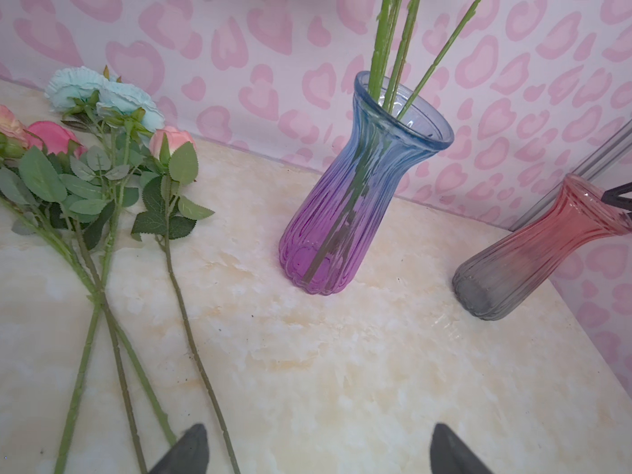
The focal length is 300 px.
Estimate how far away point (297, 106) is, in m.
0.508
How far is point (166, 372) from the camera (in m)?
0.270
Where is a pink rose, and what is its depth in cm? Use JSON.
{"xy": [177, 137], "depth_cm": 38.9}
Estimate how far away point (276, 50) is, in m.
0.445
